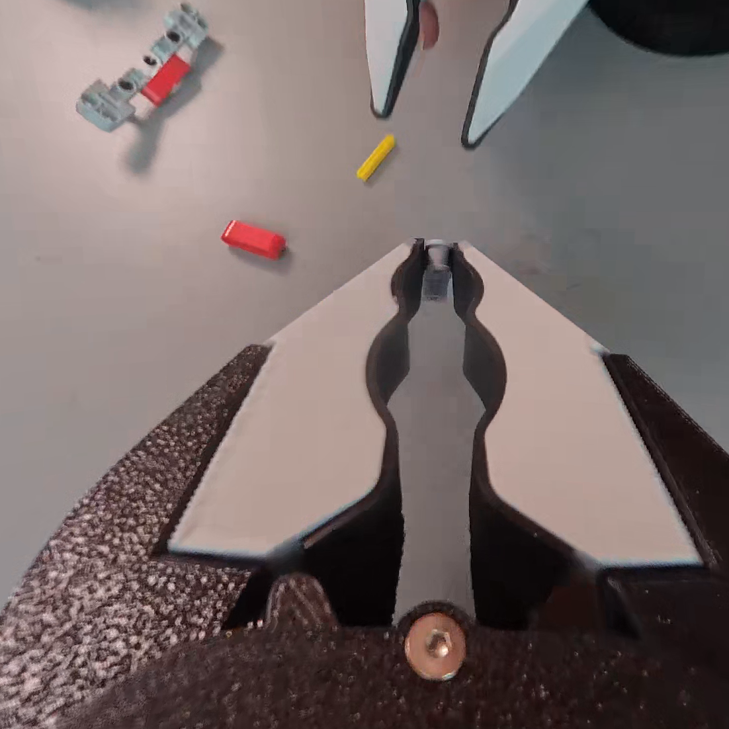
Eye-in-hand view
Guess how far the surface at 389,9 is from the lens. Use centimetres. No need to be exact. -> 14cm
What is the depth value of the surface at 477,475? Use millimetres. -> 76mm
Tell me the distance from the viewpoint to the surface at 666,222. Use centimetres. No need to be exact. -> 19cm
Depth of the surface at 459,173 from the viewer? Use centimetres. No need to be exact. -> 21cm
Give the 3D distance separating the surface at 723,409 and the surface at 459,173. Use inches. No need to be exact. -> 5in
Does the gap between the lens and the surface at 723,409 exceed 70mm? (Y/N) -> Y
